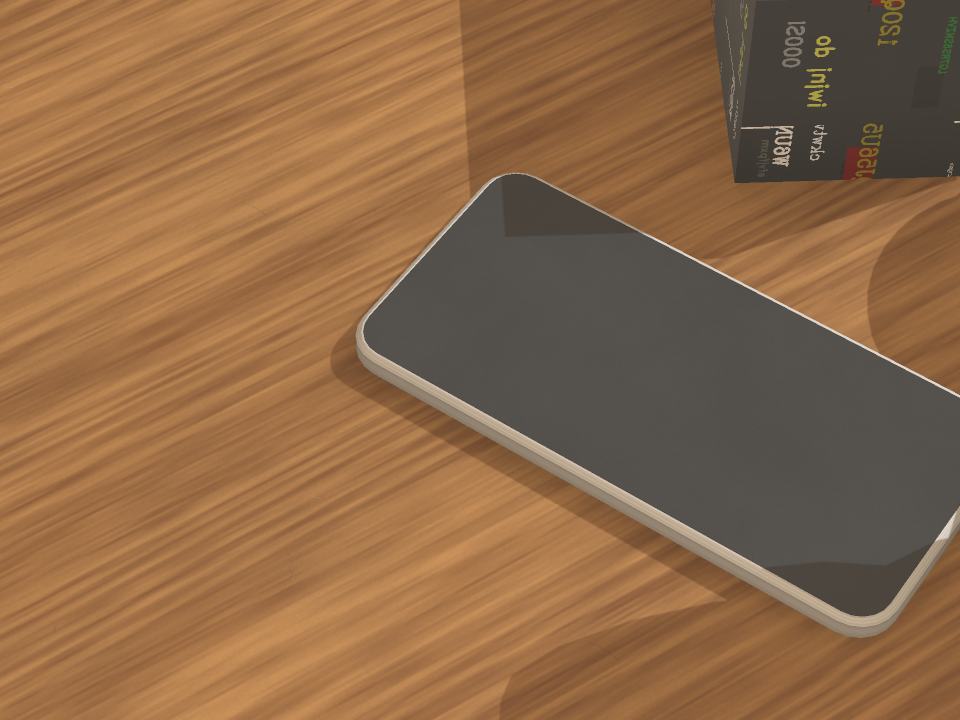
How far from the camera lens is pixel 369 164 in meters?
0.768

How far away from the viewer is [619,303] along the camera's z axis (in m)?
0.727

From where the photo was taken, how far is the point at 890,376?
713 millimetres

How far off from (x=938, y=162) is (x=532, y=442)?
148 millimetres

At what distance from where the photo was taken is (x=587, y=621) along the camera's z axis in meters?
0.677

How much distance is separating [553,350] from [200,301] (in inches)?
3.80

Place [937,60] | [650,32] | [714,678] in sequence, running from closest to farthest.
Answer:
1. [714,678]
2. [937,60]
3. [650,32]

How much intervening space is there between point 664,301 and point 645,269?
1.2 cm

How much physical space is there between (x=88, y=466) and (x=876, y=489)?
7.85 inches

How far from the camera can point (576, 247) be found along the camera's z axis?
73.9cm

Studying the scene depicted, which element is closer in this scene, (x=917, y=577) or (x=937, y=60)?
(x=917, y=577)

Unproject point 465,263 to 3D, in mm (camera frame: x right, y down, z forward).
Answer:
(-4, -26, 735)

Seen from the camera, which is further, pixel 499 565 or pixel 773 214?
pixel 773 214

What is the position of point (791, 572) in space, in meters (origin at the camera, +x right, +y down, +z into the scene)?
(0.076, 0.052, 0.676)

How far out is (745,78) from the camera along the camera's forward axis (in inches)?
28.85

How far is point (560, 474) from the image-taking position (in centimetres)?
70.0

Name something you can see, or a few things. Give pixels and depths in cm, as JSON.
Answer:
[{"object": "phone", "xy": [679, 400], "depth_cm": 70.8}]

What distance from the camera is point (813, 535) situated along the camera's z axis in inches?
26.88
